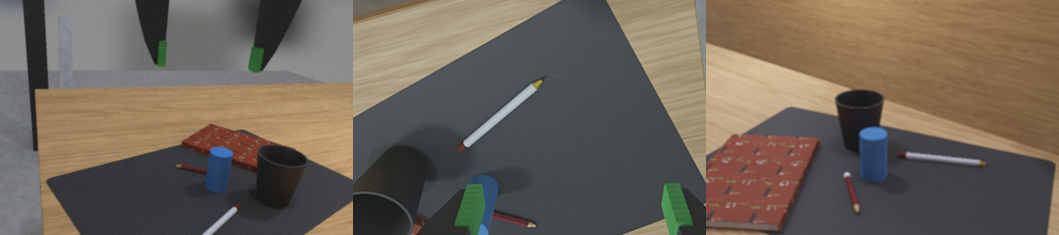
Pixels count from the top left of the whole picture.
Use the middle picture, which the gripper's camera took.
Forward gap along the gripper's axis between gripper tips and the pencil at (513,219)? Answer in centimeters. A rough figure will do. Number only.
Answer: 25
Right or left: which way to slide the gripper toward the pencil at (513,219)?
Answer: left
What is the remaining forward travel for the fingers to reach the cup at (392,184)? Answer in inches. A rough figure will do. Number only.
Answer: 8
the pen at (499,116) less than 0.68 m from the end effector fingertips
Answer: yes
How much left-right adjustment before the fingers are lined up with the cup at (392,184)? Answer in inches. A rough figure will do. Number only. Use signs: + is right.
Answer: -7
